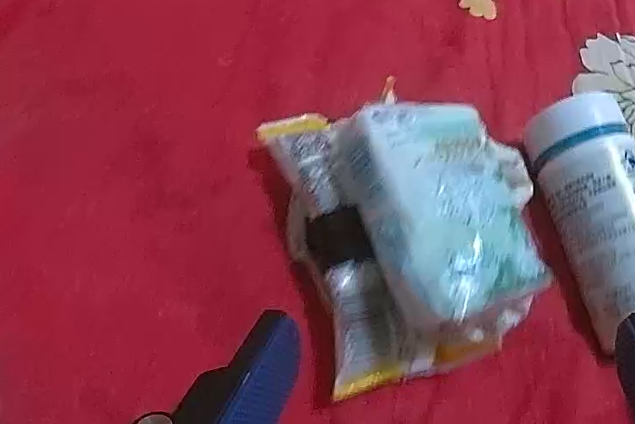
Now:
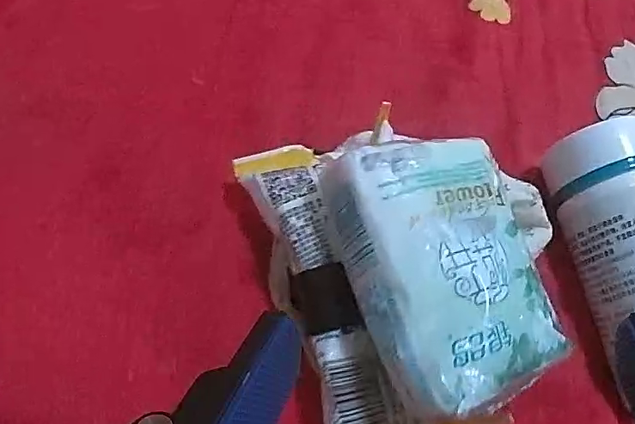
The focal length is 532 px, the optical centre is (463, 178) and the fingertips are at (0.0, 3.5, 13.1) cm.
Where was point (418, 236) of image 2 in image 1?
[420, 174]
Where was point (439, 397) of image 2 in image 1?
[438, 306]
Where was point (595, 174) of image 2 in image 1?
[569, 140]
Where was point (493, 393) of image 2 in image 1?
[483, 306]
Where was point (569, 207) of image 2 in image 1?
[548, 170]
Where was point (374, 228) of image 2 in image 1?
[383, 170]
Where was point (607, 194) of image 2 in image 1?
[581, 157]
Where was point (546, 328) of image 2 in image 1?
[528, 258]
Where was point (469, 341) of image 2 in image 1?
[463, 257]
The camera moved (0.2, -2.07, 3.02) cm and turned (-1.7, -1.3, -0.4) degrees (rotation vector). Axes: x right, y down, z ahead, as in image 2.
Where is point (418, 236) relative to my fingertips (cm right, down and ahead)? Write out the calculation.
In image 1: (420, 174)
Lens distortion: small
With the camera's turn undone = (420, 174) rotated by (1.7, 1.3, 0.4) degrees = (432, 158)
Parallax in y = 158 - 236 = -78 px
Pixels from centre = 158 - 178 = -20 px
Depth = (focal length * move down - pixels from centre * move ahead) / parallax = (532 * (-2.07) - (-20) * 3.02) / (-78) = (-1101.24 - (-60.4)) / (-78) = -1040.84 / (-78) = 13.3 cm
Right of the camera = (x - centre x) * depth / focal length = (418 - 463) * 13.3 / 532 = -1.1 cm
Down from the camera = (y - centre y) * depth / focal length = (236 - 178) * 13.3 / 532 = 1.5 cm
Offset = (right, down, depth) - fingertips = (-1.1, 1.5, 13.3) - (0.0, 3.5, 13.1) = (-1.1, -2.0, 0.2) cm
Would the fingertips close on that exact spot? no
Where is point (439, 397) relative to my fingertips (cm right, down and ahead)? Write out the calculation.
In image 1: (438, 306)
Lens distortion: too large to triangulate
Estimated depth: about 12.0 cm
Right of the camera: about -0.6 cm
Down from the camera: about 5.3 cm
Offset = (right, down, depth) - fingertips = (-0.6, 5.3, 12.0) - (0.0, 3.5, 13.1) = (-0.6, 1.8, -1.1) cm
Would the fingertips close on that exact spot? maybe
